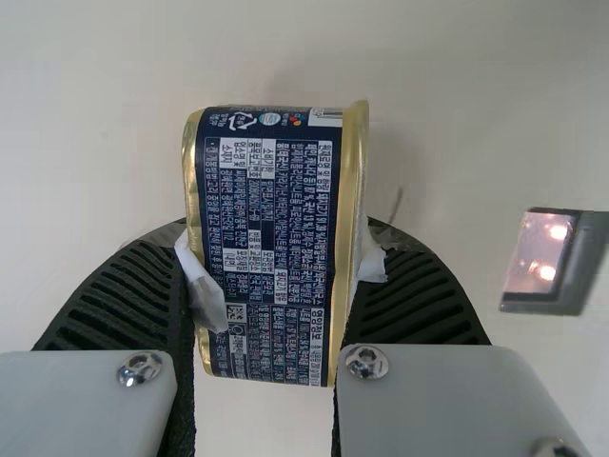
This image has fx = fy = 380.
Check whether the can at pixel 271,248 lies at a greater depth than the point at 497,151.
no

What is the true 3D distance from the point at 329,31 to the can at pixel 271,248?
Roughly 9.8 cm.

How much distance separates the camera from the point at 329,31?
Looks like 14.6 cm.

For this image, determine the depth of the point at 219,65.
14.7 cm.

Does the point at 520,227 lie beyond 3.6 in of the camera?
yes

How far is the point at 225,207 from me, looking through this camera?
Maybe 9.4 cm.

